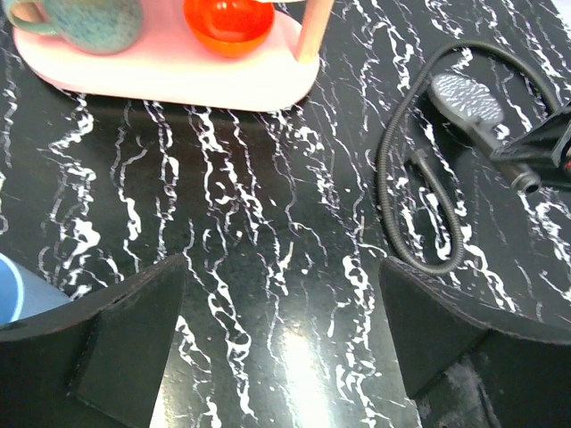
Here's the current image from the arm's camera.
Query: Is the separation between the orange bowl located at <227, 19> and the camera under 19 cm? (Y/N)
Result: N
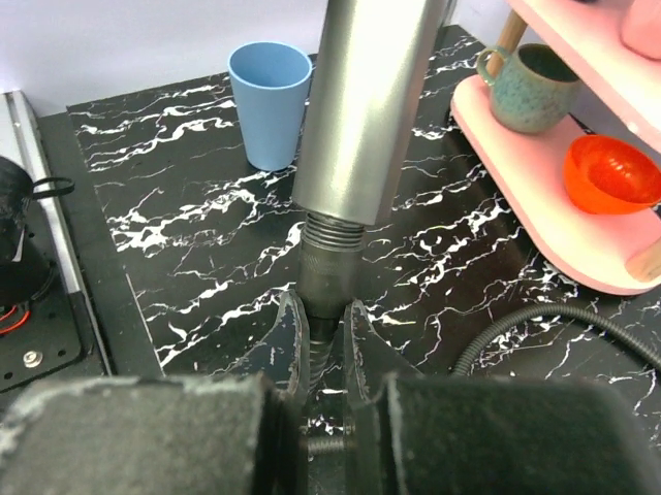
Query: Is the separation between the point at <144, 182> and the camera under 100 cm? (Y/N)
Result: Y
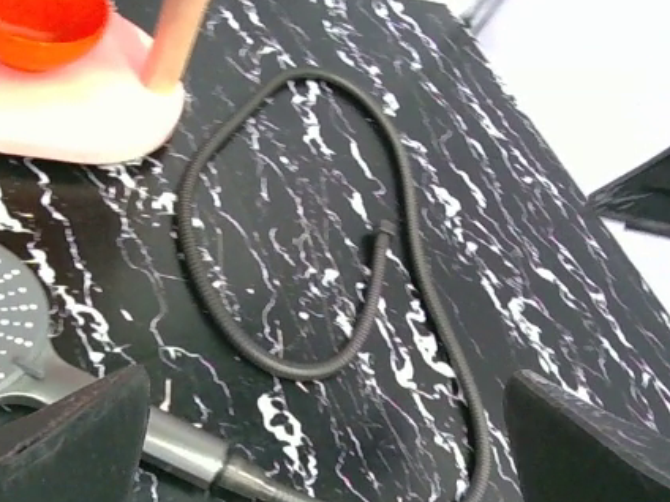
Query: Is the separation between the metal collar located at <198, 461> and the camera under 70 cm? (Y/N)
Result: Y
